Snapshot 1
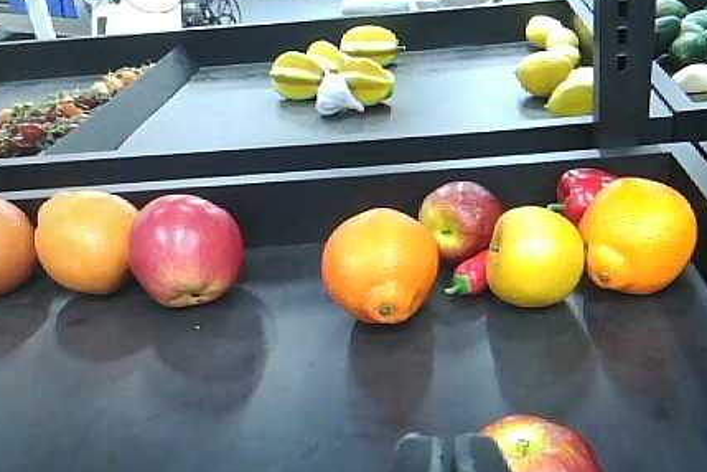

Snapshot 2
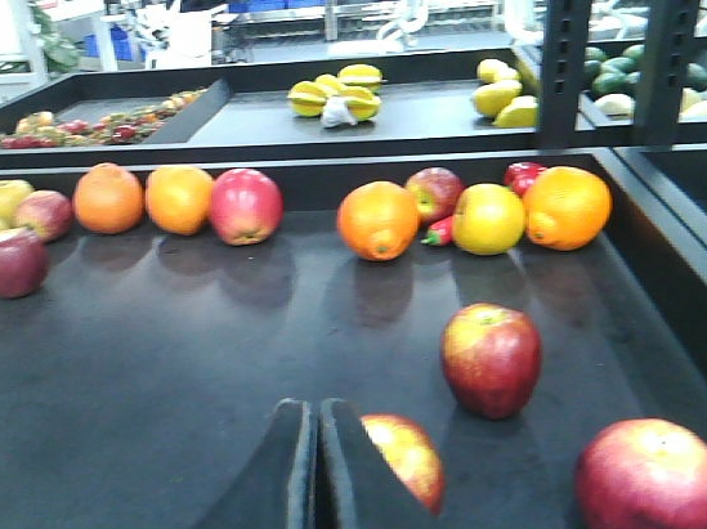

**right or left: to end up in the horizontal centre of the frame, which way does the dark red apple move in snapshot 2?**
Right

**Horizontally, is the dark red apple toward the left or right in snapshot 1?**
Right

